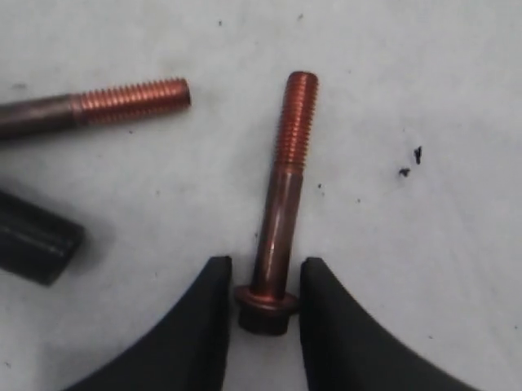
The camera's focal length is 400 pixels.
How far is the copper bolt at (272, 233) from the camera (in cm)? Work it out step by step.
Real span ≈ 6.7 cm
Edge pixels: (263, 333), (286, 82)
Span in pixels = √((286 − 263)² + (333 − 82)²) = 252 px
Depth = focal length × real span ÷ span in pixels = 400 × 6.7 ÷ 252 = 10.6 cm
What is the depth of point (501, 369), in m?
0.138
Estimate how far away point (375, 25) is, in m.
0.111
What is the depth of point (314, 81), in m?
0.105
